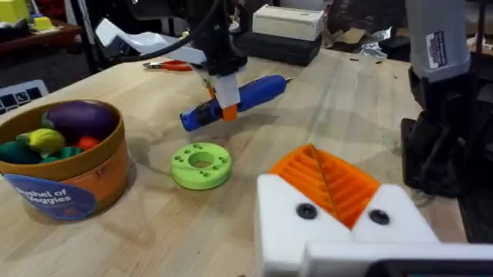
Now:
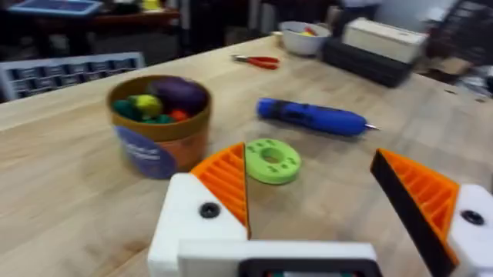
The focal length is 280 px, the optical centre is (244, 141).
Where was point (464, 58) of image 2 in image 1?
[360, 27]
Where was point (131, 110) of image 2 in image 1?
[23, 152]
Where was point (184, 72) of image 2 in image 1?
[91, 92]
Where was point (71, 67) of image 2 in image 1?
out of view
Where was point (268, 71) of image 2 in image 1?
[184, 73]
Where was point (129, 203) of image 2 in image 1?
[48, 257]
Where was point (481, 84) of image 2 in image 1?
[378, 47]
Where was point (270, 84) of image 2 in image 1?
[189, 86]
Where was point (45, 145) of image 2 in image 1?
out of view
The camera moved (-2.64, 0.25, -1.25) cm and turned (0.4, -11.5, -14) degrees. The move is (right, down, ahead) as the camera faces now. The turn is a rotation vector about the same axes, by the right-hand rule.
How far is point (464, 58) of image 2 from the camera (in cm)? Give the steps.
In image 1: (360, 27)
Lens distortion: small
Corrected for the turn = (360, 27) rotated by (-0.4, 11.5, 14) degrees = (460, 58)
Disparity in x = 460 − 464 = -4 px, too small to triangulate
Depth ≈ 158.0 cm
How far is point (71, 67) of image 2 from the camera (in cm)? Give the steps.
In image 1: out of view, so can't triangulate
Depth ≈ 136.7 cm
